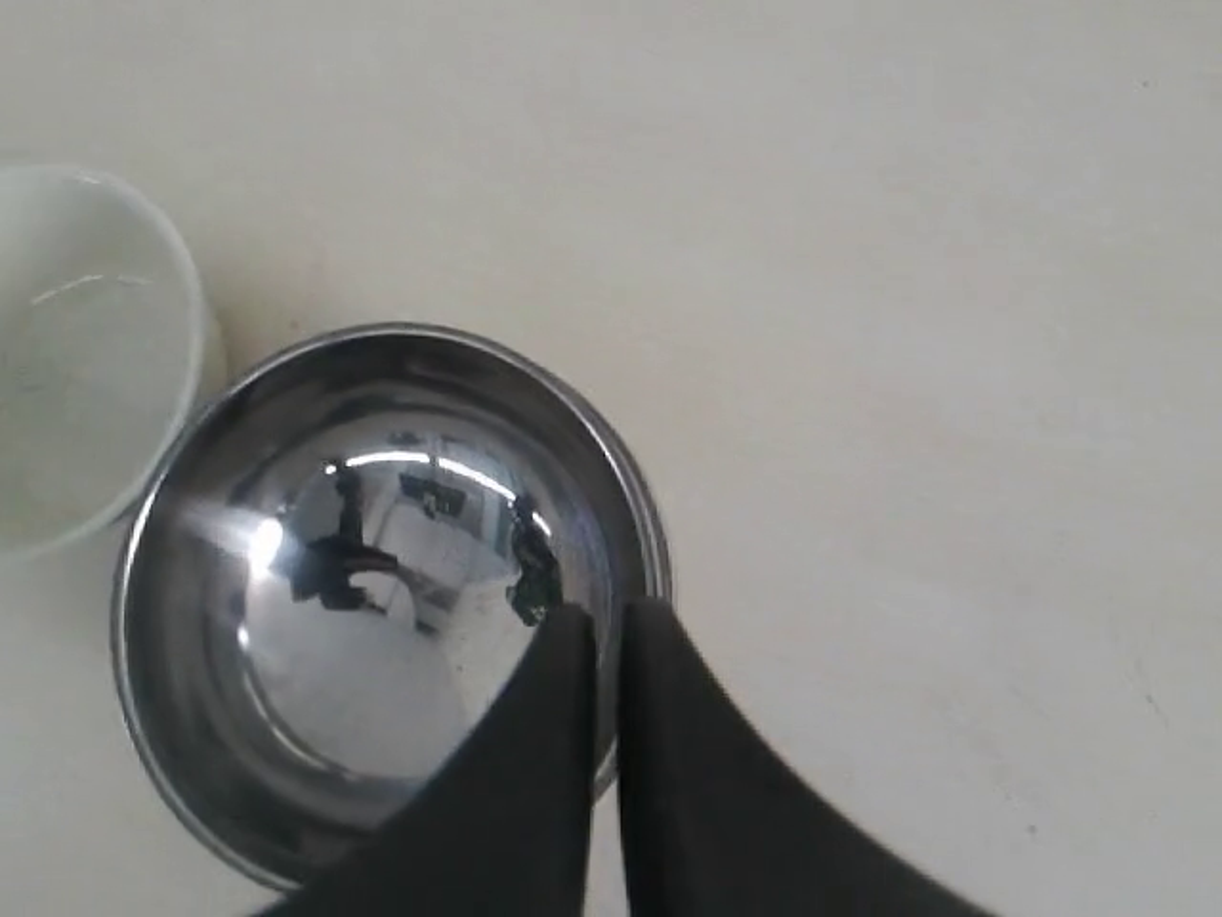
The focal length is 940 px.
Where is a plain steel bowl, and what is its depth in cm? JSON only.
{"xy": [358, 535], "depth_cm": 26.2}
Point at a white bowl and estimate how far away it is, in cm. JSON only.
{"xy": [111, 352], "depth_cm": 34.0}
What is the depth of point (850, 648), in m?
0.278
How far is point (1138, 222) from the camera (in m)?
0.282
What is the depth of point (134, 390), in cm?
33.4
